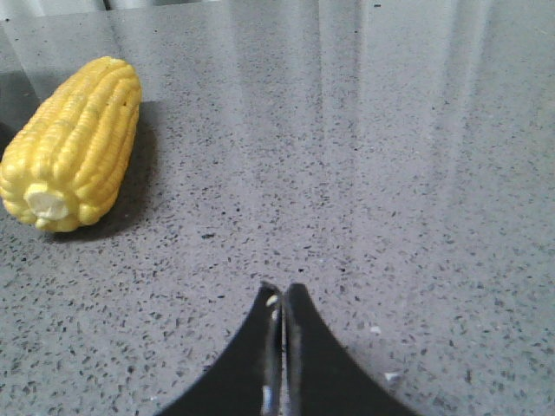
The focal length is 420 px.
Prompt: Would you say the yellow corn at (64,165) is left or right of the gripper?
Response: That's left.

Prompt: Along the viewing direction, how far away is the yellow corn at (64,165)?
Response: 183 mm or so.

